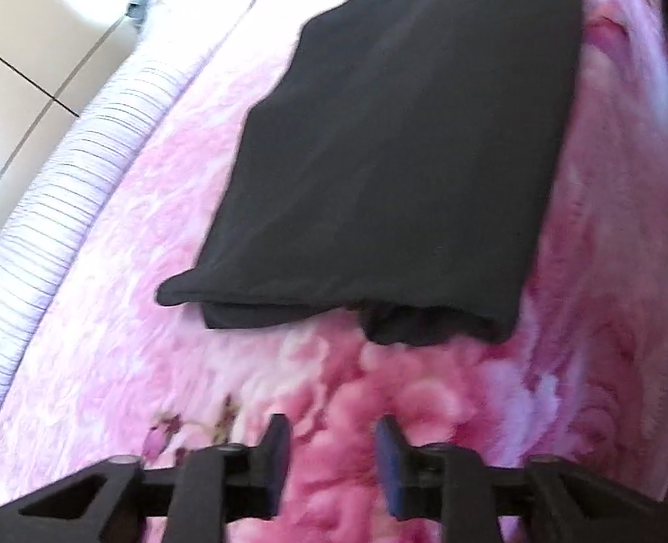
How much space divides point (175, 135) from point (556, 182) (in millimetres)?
671

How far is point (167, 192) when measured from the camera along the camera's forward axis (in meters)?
0.608

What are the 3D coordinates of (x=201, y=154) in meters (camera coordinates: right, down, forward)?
(-0.167, -0.150, 0.599)

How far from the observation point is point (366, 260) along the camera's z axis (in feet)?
0.798

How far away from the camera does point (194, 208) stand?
20.11 inches

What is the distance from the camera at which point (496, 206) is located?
207 millimetres

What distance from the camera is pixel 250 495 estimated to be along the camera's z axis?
0.089 m

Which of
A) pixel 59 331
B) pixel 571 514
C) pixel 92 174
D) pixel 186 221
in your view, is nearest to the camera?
pixel 571 514

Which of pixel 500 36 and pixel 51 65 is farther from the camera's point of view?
pixel 51 65

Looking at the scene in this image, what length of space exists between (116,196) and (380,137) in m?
0.642

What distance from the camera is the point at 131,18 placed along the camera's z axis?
1.815m

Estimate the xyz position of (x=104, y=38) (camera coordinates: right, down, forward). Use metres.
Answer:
(-0.966, -1.003, 1.761)

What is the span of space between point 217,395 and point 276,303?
0.063 m

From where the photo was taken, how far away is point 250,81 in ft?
2.088

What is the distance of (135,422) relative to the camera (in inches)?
12.69

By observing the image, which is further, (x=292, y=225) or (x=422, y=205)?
(x=292, y=225)

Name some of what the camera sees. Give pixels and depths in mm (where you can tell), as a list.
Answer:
- black garment [409,135]: 282 mm
- pink floral blanket [409,413]

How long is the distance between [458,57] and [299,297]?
0.183 metres
